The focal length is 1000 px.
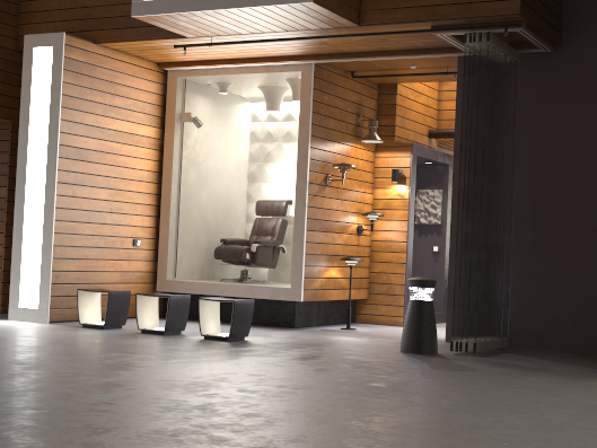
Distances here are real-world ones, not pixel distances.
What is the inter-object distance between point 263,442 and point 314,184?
6.99 meters

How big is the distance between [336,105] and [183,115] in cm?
192

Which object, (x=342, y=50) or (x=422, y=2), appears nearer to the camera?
(x=422, y=2)

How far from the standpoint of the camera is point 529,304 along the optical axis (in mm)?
10032

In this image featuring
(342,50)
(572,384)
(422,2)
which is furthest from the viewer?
(342,50)

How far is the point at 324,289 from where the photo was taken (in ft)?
38.4

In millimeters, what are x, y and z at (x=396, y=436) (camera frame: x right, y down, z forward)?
(478, 1032, 4837)

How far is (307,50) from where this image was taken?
427 inches

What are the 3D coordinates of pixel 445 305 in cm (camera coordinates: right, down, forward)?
(201, 111, 1360)

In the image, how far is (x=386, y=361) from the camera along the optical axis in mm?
8256

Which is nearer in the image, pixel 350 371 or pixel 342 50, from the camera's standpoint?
pixel 350 371

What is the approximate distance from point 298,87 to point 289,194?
1.87m

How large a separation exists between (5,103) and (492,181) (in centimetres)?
575

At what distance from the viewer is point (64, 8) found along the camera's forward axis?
11440 mm

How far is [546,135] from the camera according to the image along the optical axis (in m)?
10.0

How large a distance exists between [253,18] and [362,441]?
5741 millimetres

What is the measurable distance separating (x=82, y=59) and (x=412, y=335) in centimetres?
481

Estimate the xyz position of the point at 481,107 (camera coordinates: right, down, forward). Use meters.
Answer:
(1.71, -1.09, 9.25)

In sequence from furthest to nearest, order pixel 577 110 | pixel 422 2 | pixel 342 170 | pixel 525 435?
pixel 342 170 → pixel 577 110 → pixel 422 2 → pixel 525 435

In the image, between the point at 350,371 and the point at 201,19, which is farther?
the point at 201,19

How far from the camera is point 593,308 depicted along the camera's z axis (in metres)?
9.71

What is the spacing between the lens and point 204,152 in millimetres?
12726

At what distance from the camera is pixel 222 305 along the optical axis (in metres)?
11.9
